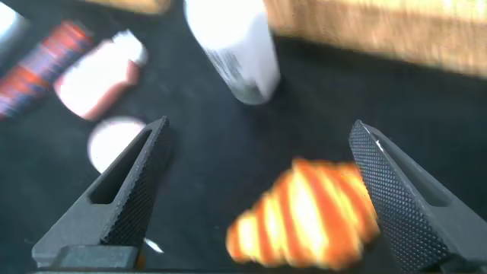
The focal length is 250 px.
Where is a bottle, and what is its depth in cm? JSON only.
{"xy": [227, 22], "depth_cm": 16.8}
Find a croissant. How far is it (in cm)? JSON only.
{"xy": [307, 227], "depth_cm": 18.2}
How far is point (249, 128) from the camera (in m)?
0.26
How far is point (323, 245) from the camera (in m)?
0.18
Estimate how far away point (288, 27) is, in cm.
27.0
